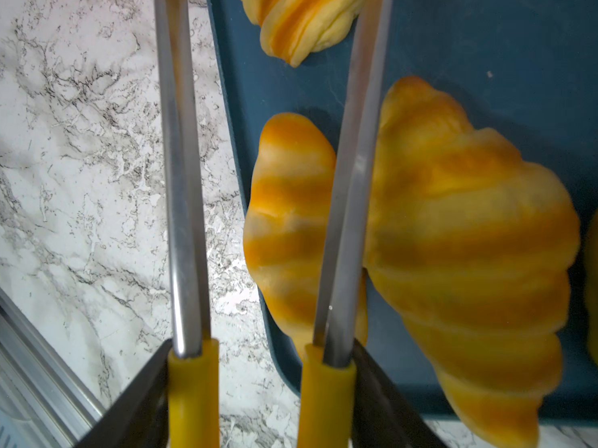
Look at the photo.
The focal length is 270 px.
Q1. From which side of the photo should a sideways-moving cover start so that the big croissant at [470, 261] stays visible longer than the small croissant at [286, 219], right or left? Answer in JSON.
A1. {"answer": "left"}

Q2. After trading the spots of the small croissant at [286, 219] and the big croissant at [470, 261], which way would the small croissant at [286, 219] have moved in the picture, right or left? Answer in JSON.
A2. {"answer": "right"}

